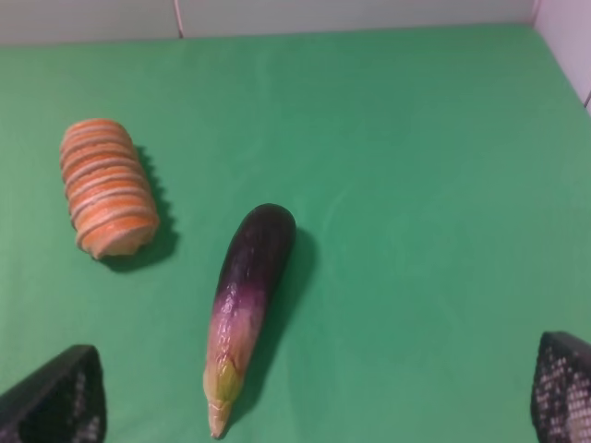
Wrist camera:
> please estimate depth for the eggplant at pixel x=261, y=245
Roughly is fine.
40 centimeters.
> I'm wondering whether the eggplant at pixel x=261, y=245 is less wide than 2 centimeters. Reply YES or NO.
NO.
